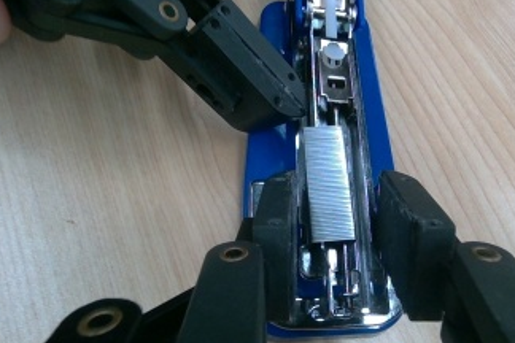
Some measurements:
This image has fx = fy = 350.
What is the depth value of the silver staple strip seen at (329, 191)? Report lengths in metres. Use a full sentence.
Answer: The distance between the lens and the silver staple strip seen at (329, 191) is 0.090 m.
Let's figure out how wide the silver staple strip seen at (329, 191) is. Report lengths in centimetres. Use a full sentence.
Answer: For the silver staple strip seen at (329, 191), the width is 1.1 cm.
